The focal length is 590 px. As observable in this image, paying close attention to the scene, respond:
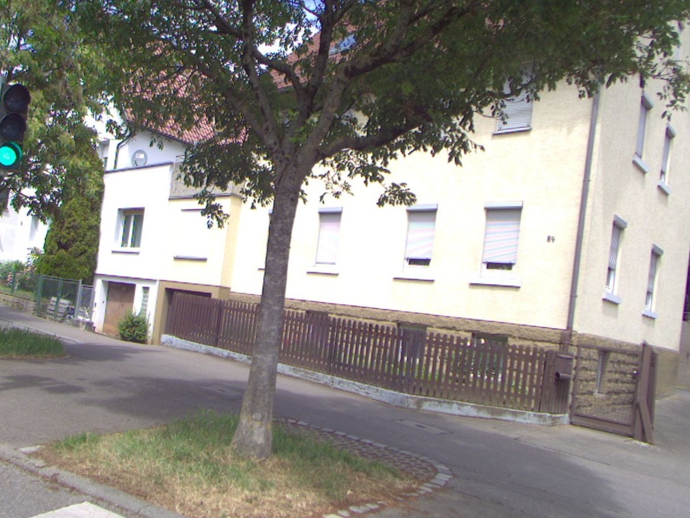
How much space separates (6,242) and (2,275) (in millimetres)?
11121

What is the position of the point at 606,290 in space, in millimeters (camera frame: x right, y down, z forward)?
(5335, 648, 13100)

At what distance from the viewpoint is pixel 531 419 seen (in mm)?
10949

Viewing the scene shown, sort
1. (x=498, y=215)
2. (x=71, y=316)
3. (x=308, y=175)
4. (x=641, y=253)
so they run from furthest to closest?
(x=71, y=316) > (x=641, y=253) > (x=498, y=215) > (x=308, y=175)

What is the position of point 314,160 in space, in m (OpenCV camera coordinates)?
(-0.30, -0.86, 5.49)

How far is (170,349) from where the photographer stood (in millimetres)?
14200

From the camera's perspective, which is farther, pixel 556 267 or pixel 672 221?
pixel 672 221

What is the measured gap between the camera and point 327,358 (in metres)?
11.8

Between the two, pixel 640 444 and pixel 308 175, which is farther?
pixel 640 444

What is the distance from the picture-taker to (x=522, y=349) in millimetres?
11118

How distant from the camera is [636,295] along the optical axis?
49.0 ft

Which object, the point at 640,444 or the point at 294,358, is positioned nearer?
the point at 640,444

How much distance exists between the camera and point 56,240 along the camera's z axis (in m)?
21.5

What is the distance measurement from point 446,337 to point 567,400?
2814 millimetres

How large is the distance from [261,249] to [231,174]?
1073 centimetres

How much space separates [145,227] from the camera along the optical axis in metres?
20.5

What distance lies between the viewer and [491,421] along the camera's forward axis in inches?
416

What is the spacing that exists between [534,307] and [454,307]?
1718 millimetres

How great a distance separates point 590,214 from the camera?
12.2 m

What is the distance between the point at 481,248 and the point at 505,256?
0.55 m

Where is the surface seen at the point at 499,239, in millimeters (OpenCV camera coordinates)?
(3238, -374, 13245)

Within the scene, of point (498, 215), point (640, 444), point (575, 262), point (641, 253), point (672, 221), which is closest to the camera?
point (640, 444)

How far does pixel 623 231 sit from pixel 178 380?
1013cm
